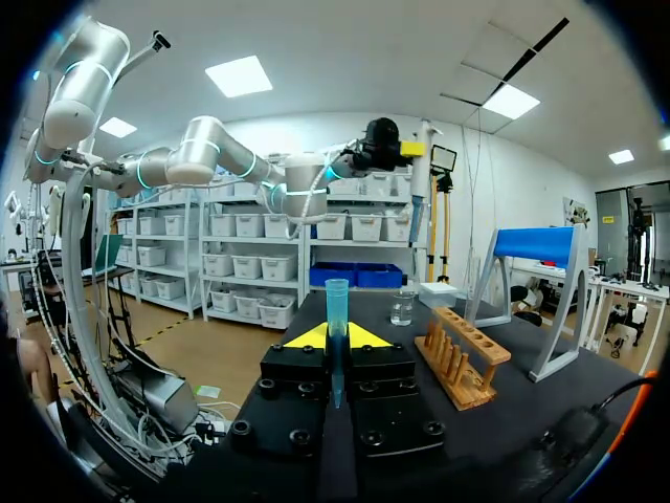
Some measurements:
Order pixel (269,145) and pixel (272,220) by distance to the camera: which is closest? Reply in plain English.
Pixel (272,220) is nearer.
Order pixel (375,275) and pixel (224,253) by distance to the camera: which is closest? Reply in plain English.
Pixel (375,275) is nearer.
Order pixel (204,246) and pixel (253,321) by distance to the camera: which is closest? Reply in plain English.
Pixel (253,321) is nearer.
What distance is there between pixel (253,321) and pixel (375,275)? Reply in plain English.
About 1.28 m, straight-line.
